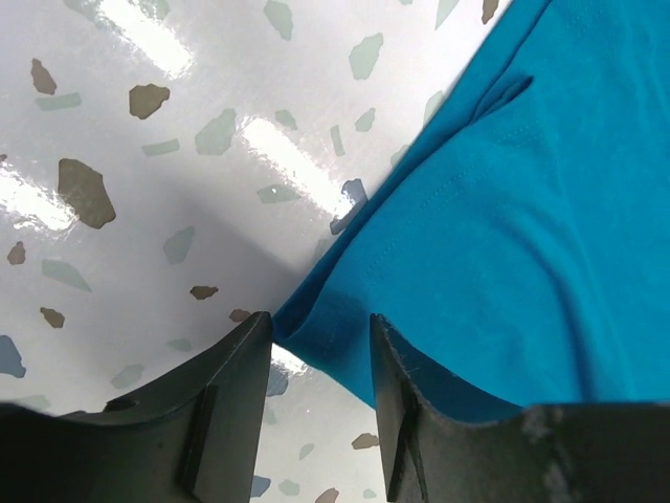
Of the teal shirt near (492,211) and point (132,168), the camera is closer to point (132,168).
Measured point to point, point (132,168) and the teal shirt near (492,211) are 139 mm apart.
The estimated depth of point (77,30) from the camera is 109 mm.
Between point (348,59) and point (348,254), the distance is 68 mm.
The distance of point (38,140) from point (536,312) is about 213 mm.
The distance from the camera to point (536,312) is 204 mm.
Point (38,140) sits 112 mm from the camera.
